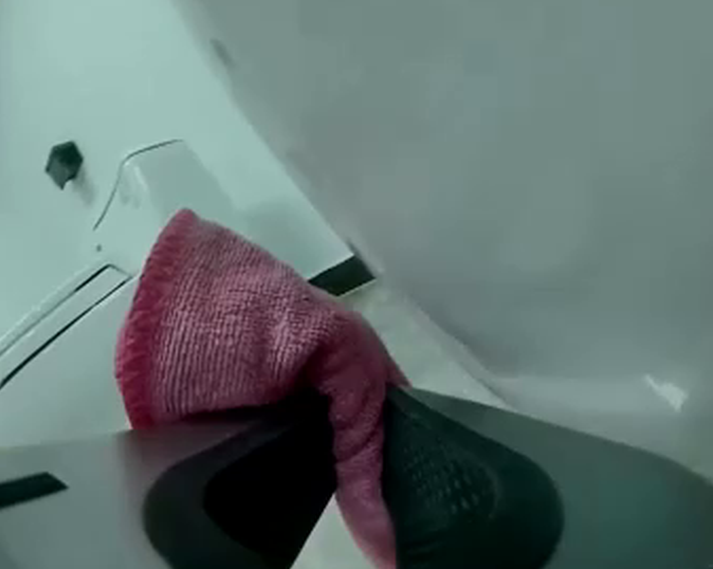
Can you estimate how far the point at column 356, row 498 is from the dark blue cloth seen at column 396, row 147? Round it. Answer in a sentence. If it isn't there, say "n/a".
n/a

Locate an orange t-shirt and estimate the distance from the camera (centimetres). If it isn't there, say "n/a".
n/a

